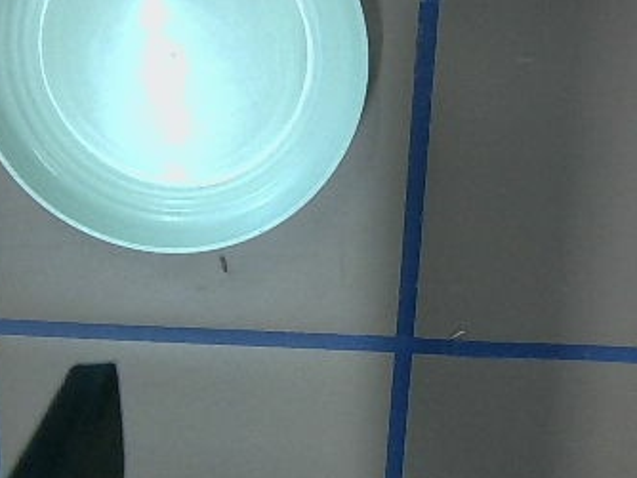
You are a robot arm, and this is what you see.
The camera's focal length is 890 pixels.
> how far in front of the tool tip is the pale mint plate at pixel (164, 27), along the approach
Around 30.1 centimetres.
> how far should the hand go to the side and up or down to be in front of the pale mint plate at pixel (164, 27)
Left: 9.7 centimetres and up: 4.5 centimetres.
